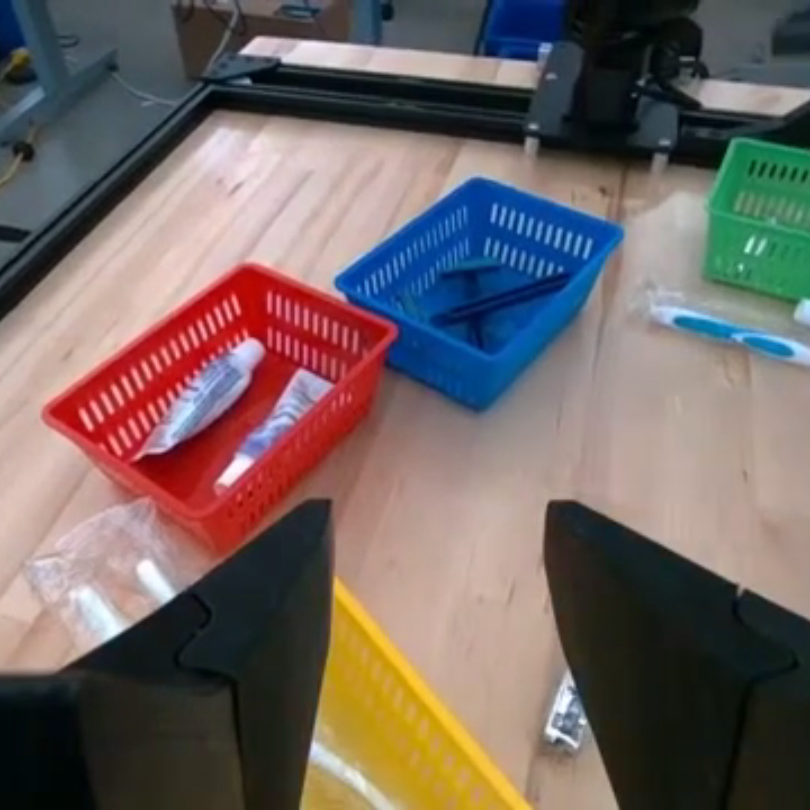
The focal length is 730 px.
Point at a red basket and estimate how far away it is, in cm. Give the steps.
Location: (318, 336)
Edge pixels: (164, 319), (312, 464)
Size in the image = √((312 − 164)² + (464 − 319)²) = 207 px
Actual size ≈ 11.3 cm
Distance = focal length × actual size / size in the image = 730 × 11.3 / 207 = 39.9 cm
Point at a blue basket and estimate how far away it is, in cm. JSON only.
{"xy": [493, 223], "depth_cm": 49.3}
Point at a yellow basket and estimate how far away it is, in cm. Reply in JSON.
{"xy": [399, 739], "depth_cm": 26.2}
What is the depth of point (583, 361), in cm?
44.3
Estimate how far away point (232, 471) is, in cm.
36.0
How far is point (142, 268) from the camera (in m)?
0.518
